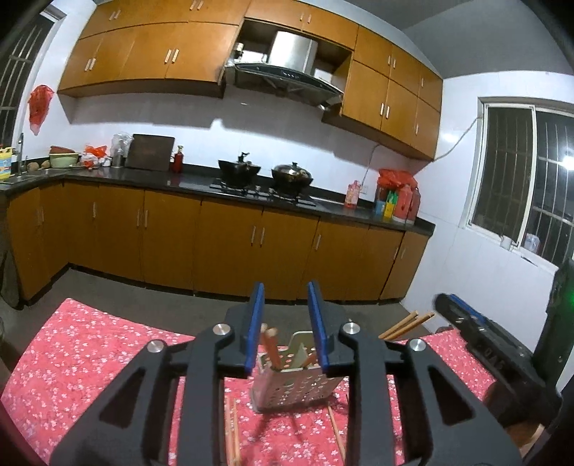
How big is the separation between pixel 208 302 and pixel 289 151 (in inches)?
54.25

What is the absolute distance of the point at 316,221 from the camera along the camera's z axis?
1.45 meters

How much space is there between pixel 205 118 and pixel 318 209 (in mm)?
1193

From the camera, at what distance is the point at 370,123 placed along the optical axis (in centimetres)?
150.3

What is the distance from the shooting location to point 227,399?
0.28m

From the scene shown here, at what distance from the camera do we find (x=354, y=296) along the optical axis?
1.76 metres

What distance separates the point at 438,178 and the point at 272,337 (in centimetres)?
223.0

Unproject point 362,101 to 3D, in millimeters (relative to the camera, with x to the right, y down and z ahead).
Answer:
(603, -1040, 1431)

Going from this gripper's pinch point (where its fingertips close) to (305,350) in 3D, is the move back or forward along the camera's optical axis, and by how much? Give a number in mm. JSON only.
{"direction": "forward", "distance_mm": 168}

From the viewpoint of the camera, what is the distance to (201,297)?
4.844 feet

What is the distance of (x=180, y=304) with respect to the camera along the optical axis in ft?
4.35

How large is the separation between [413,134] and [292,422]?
2144 mm

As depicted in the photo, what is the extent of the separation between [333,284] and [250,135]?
4.541 feet

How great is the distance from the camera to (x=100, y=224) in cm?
110.2

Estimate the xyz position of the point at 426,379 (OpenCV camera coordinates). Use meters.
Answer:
(0.045, 0.047, 0.049)

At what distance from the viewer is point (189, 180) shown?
1.41 metres

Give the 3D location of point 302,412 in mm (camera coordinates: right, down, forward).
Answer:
(27, 302, 281)

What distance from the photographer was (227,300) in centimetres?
153.2

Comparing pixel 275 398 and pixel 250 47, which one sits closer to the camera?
pixel 275 398

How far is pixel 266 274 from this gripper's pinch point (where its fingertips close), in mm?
1395

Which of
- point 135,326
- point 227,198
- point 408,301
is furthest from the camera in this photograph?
point 408,301

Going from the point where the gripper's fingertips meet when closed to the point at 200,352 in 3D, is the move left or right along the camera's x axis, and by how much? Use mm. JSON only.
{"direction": "left", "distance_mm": 29}

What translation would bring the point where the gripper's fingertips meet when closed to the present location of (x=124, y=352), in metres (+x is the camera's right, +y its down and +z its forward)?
(-0.297, 0.185, 0.149)

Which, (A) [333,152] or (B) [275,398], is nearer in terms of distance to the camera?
(B) [275,398]

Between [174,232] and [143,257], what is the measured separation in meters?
0.31

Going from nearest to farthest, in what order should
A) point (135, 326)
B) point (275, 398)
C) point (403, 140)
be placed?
point (275, 398) < point (135, 326) < point (403, 140)
